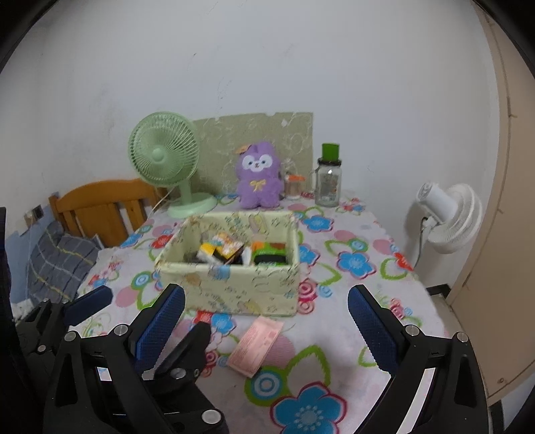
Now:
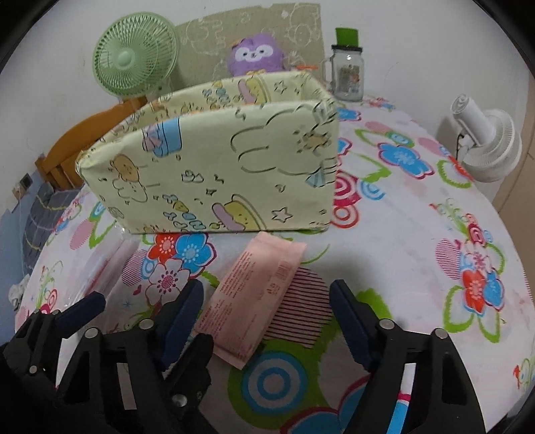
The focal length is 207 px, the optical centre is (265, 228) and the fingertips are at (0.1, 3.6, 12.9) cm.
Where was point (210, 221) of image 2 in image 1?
[234, 308]
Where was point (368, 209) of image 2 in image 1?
[321, 303]
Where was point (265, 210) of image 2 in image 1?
[264, 306]
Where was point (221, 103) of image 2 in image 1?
[237, 228]
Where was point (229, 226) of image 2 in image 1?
[244, 312]
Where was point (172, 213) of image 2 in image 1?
[214, 302]
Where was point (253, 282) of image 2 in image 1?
[257, 340]
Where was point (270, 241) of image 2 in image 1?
[265, 321]
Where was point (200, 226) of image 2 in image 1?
[227, 310]
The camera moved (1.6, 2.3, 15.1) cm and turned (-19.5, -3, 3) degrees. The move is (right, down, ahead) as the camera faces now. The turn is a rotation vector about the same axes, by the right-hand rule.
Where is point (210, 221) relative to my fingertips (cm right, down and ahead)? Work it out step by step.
Same point in image 1: (234, 308)
Lens distortion: small
Without the rotation = (234, 308) rotated by (19.5, 3, -3) degrees = (249, 235)
Disparity in x = 249 − 210 = 39 px
Pixels from centre = 249 − 265 = -16 px
Depth = (focal length × move right − pixels from centre × move ahead) / disparity = (207 × 1.6 − (-16) × 15.1) / 39 = (331.2 − (-241.6)) / 39 = 572.8 / 39 = 14.7 cm
Right of the camera = (x − centre x) × depth / focal length = (210 − 265) × 14.7 / 207 = -3.9 cm
Down from the camera = (y − centre y) × depth / focal length = (221 − 228) × 14.7 / 207 = -0.5 cm
Offset = (right, down, depth) − fingertips = (-3.9, -0.5, 14.7) − (0.1, 3.6, 12.9) = (-4.0, -4.1, 1.8) cm
Would closing now pinch that exact spot? no
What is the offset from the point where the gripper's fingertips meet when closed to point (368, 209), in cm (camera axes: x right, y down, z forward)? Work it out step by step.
Same point in image 1: (321, 303)
Lens distortion: too large to triangulate
Depth ≈ 16.3 cm
Right of the camera ≈ 9.0 cm
Down from the camera ≈ -1.7 cm
Offset = (right, down, depth) − fingertips = (9.0, -1.7, 16.3) − (0.1, 3.6, 12.9) = (8.9, -5.3, 3.4) cm
Would closing now pinch that exact spot? no
